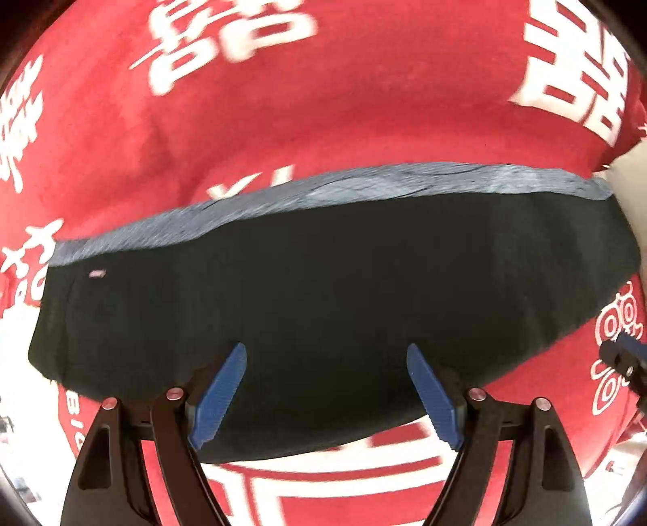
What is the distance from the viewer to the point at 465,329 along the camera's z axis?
14.3 cm

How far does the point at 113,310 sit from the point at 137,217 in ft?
0.38

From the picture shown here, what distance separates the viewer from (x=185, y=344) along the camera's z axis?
166mm

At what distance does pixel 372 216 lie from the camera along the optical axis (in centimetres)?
17.8

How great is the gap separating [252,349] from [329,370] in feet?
0.17

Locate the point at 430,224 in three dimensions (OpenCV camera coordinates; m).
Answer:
(0.077, -0.038, 0.169)

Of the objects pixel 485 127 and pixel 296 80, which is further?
pixel 485 127

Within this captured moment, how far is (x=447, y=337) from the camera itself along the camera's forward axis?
14.3 cm

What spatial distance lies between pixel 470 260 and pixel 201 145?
0.24 m

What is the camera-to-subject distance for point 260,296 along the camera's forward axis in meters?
0.17

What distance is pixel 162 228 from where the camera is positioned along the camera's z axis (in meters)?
0.20

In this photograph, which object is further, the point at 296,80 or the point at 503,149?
the point at 503,149

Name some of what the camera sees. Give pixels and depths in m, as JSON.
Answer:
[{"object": "black pants", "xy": [323, 283], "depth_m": 0.166}, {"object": "blue-grey patterned strip", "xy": [364, 186], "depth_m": 0.192}, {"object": "red blanket", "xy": [282, 121], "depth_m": 0.180}]

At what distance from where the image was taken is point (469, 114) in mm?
172

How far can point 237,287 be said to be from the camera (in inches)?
6.85

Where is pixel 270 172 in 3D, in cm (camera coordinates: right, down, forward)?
(-5.2, -9.7, 21.8)

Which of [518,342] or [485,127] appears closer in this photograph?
[518,342]

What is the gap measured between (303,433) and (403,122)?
26.0 centimetres
